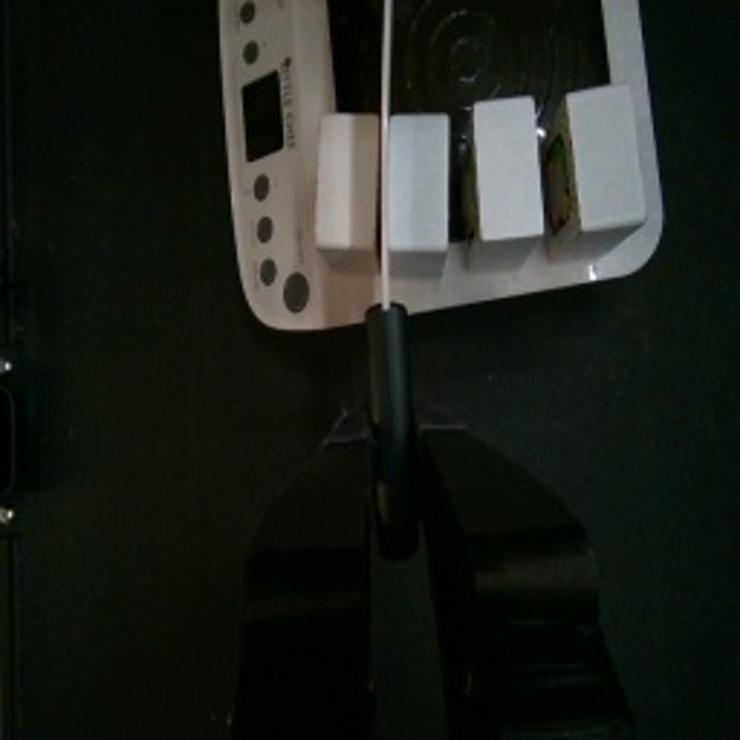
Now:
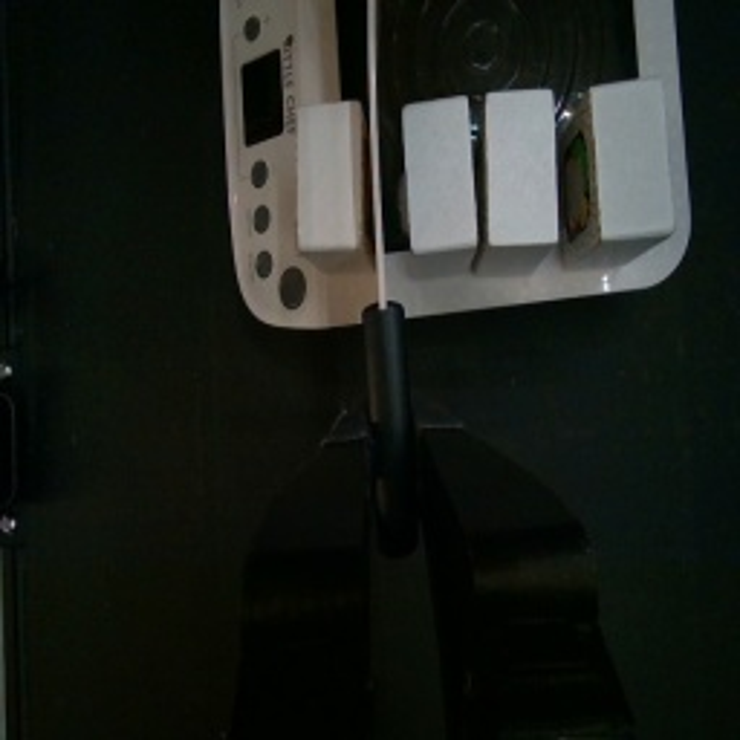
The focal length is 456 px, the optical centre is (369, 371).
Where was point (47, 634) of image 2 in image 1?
[44, 625]
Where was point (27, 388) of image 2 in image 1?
[26, 383]
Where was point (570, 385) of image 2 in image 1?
[554, 377]
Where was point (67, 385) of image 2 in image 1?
[67, 380]
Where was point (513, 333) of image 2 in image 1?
[500, 328]
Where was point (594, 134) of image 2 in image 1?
[571, 136]
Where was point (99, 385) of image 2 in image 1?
[99, 379]
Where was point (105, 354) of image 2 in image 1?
[105, 348]
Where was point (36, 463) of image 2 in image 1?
[34, 456]
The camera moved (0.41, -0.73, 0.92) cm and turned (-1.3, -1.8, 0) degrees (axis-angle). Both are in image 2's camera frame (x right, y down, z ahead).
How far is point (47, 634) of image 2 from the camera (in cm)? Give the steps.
In image 1: (44, 625)
Lens distortion: small, but non-square pixels can throw off triangulation
Depth by eye ≈ 22.4 cm
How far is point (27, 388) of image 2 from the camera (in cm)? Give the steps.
In image 1: (26, 383)
Lens distortion: small
Without the rotation = (26, 383) rotated by (1.3, 1.8, 0) degrees = (48, 372)
Shift in x = 48 - 27 = 21 px
Pixels from centre = 48 - 369 = -321 px
Depth = (focal length · move right - pixels from centre · move ahead) / shift = (456 · 0.41 - (-321) · 0.92) / 21 = (186.96 - (-295.32)) / 21 = 482.28 / 21 = 23.0 cm
